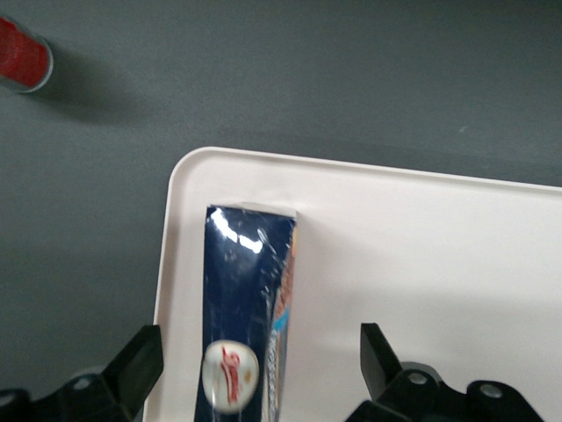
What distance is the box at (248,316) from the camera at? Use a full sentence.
In camera coordinates, the box at (248,316) has a depth of 19.5 centimeters.

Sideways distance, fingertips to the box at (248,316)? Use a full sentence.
The lateral move that lines the hand up with the box at (248,316) is 0.8 centimeters to the left.

